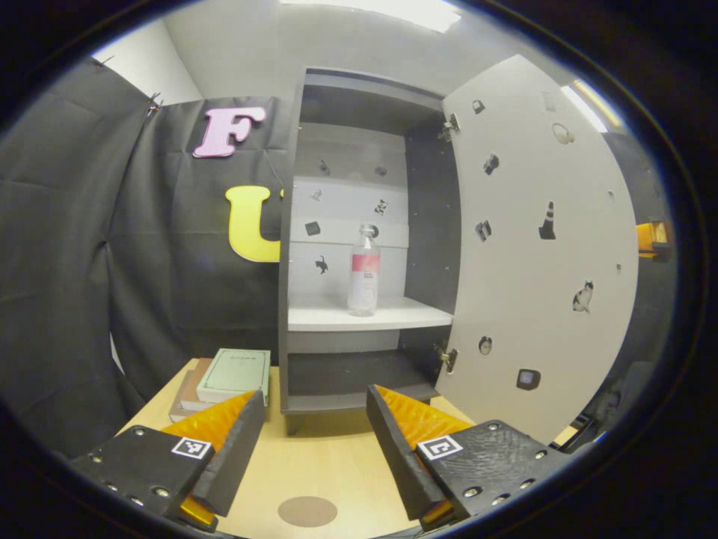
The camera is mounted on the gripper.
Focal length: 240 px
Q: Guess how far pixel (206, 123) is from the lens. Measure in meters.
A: 0.651 m
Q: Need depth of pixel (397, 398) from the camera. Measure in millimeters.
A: 126 mm
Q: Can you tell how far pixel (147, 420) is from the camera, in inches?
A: 11.5 in
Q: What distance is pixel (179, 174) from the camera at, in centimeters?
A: 63.4 cm
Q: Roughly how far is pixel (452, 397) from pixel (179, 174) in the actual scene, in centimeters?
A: 114.0 cm
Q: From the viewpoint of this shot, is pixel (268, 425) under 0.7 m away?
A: Yes
